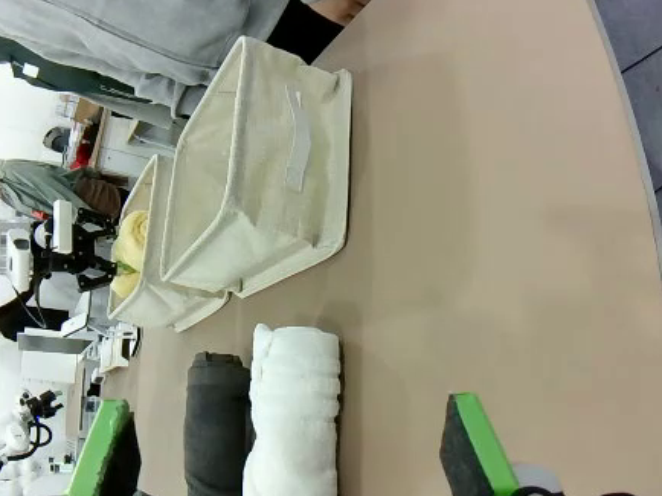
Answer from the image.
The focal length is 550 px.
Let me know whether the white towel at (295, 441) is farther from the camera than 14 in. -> Yes
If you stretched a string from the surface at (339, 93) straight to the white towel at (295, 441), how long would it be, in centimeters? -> Roughly 37.2 cm.
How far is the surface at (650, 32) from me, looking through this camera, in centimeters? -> Estimated at 117.4 cm.
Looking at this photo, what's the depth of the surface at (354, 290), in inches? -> It's about 20.7 in away.
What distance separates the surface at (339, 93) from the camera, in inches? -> Close to 23.7 in.
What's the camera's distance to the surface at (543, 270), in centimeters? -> 34.1 cm from the camera.
